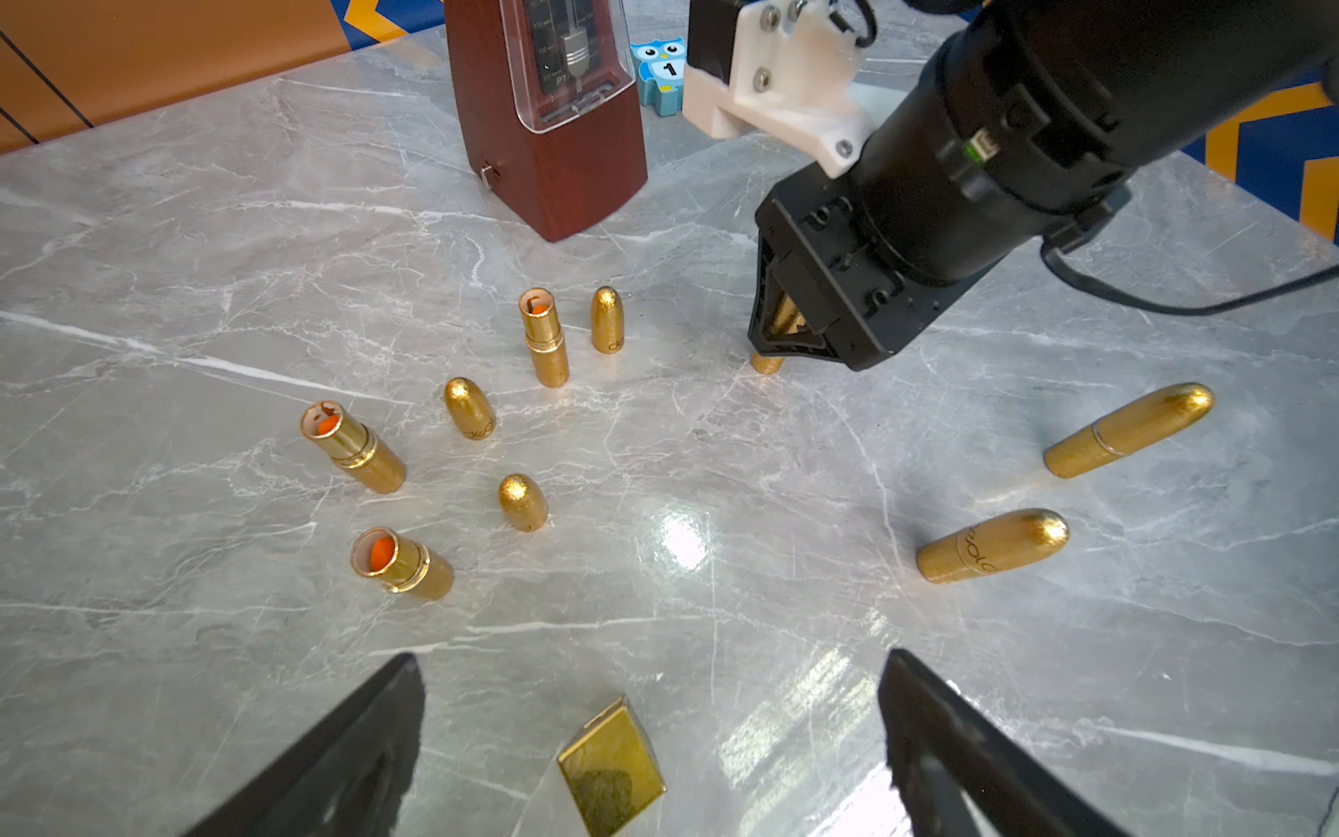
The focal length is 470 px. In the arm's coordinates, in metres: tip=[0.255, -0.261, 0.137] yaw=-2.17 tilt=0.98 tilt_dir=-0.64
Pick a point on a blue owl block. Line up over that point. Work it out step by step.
Blue owl block: pixel (657, 56)
Where the gripper would land: (635, 684)
Gap right in the image ≈ 0.008 m
Gap up in the image ≈ 0.419 m
Image right, in the arm's axes = (cos(yaw), sin(yaw)) = (cos(-2.17), sin(-2.17)) = (-0.564, -0.826)
Image up, in the arm's axes = (-sin(yaw), cos(yaw)) = (0.826, -0.564)
Move = gap right * image right + gap up * image up = 0.008 * (-0.564, -0.826) + 0.419 * (0.826, -0.564) = (0.342, -0.243) m
New position = tip + move = (0.255, -0.261) + (0.342, -0.243) = (0.597, -0.504) m
Distance to move = sqrt(0.342^2 + (-0.243)^2) = 0.420 m
Lined up to begin with (within 0.02 m)? 0.420 >= 0.02, so no
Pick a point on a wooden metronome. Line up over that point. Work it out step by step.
Wooden metronome: pixel (541, 65)
Where the gripper would land: (635, 684)
Gap right in the image ≈ -0.058 m
Gap up in the image ≈ 0.266 m
Image right, in the arm's axes = (cos(yaw), sin(yaw)) = (cos(-2.17), sin(-2.17)) = (-0.564, -0.826)
Image up, in the arm's axes = (-sin(yaw), cos(yaw)) = (0.826, -0.564)
Move = gap right * image right + gap up * image up = -0.058 * (-0.564, -0.826) + 0.266 * (0.826, -0.564) = (0.252, -0.102) m
New position = tip + move = (0.255, -0.261) + (0.252, -0.102) = (0.507, -0.363) m
Distance to move = sqrt(0.252^2 + (-0.102)^2) = 0.272 m
Lined up to begin with (within 0.02 m)? 0.272 >= 0.02, so no
